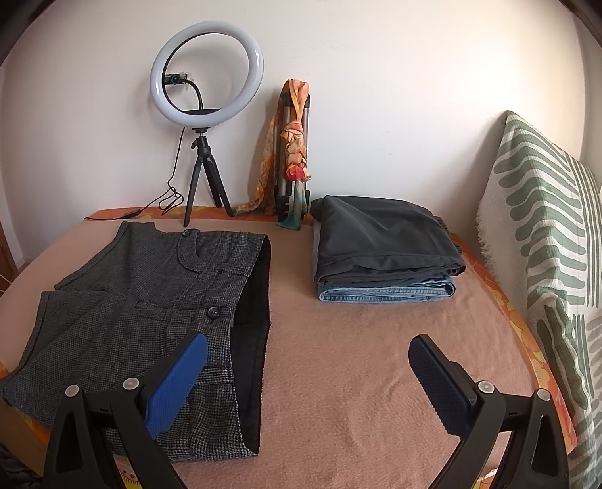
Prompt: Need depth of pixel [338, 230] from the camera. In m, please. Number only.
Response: 0.356

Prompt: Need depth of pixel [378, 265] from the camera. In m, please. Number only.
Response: 0.317

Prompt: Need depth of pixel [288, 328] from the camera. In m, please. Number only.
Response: 0.296

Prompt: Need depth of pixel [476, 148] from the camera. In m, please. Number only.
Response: 0.496

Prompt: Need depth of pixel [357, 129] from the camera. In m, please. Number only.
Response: 0.517

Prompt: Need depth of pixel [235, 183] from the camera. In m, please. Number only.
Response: 0.600

